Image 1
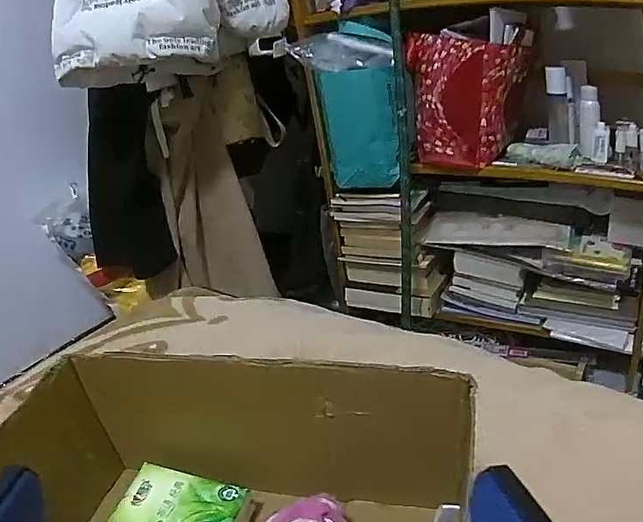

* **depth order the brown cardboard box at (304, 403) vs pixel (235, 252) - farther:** pixel (235, 252)
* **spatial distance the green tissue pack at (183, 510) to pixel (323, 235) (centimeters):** 95.7
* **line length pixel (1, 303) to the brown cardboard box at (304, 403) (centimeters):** 115.7
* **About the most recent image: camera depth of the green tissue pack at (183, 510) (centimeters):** 27.7
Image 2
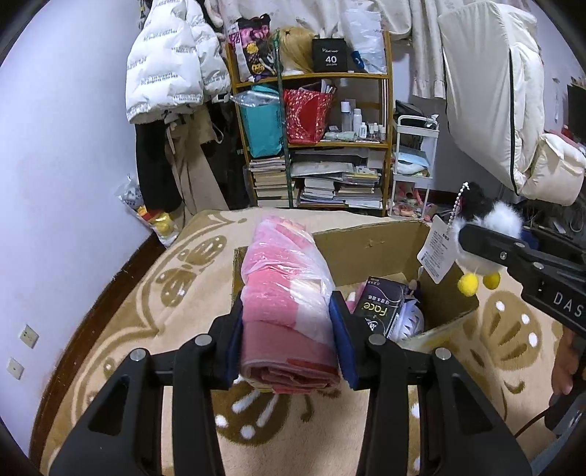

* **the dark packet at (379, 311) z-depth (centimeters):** 21.1
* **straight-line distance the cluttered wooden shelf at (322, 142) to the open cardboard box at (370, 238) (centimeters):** 79.5
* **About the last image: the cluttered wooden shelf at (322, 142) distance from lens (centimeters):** 93.9
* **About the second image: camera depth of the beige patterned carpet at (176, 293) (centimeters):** 36.7
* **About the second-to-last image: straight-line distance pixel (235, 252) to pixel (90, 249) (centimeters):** 34.7
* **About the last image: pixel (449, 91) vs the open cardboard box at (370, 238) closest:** open cardboard box at (370, 238)
